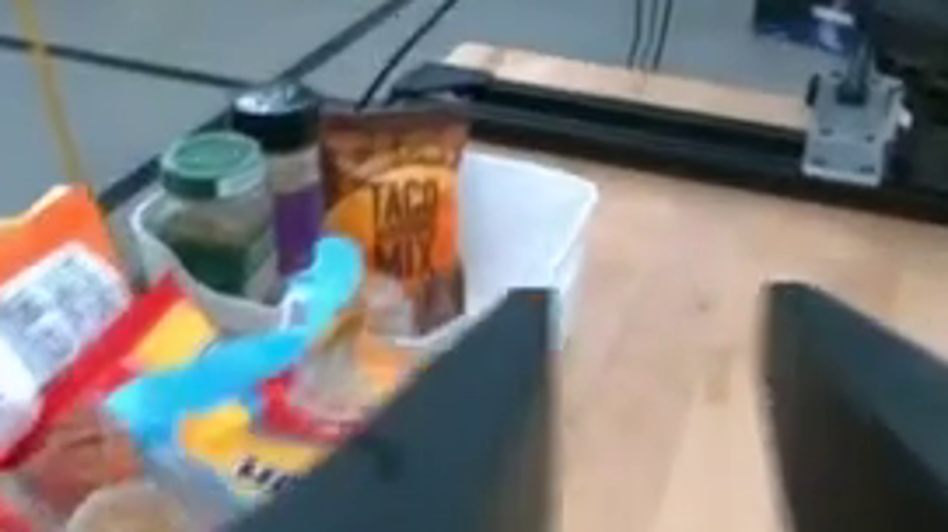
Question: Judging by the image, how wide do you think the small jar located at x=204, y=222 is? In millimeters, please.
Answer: 53 millimeters

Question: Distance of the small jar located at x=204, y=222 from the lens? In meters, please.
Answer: 0.498 meters

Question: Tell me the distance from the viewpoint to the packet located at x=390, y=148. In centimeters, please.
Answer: 53.4 centimeters

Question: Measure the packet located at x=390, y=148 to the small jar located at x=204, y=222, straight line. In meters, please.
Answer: 0.091 meters

